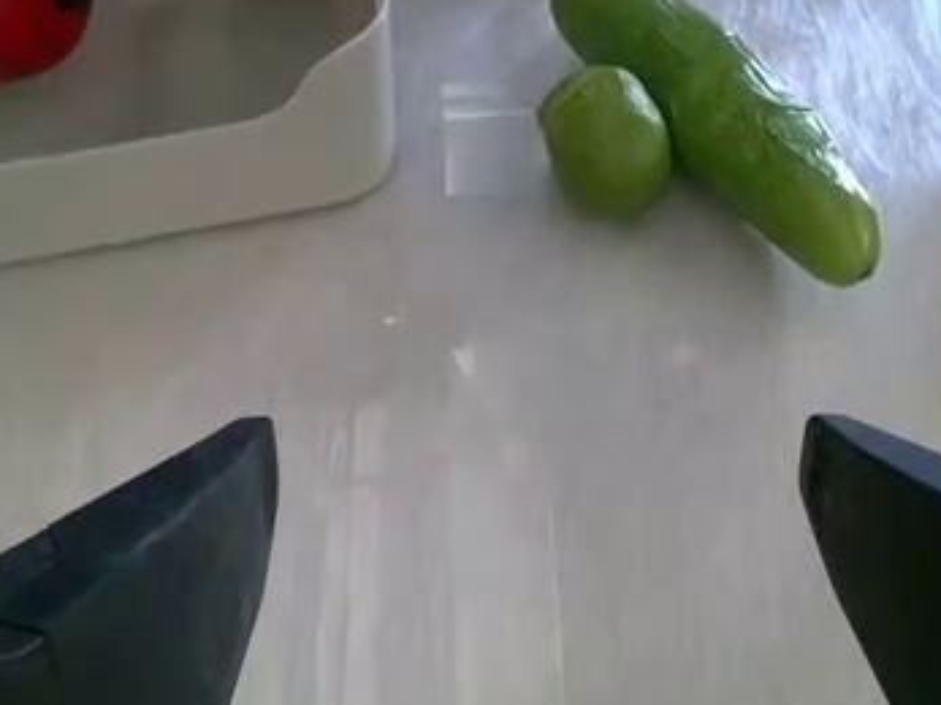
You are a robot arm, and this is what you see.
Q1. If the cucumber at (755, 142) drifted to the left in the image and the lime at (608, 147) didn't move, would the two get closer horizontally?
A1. yes

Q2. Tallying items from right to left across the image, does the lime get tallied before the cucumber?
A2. no

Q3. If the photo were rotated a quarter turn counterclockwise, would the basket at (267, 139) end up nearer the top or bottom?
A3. bottom

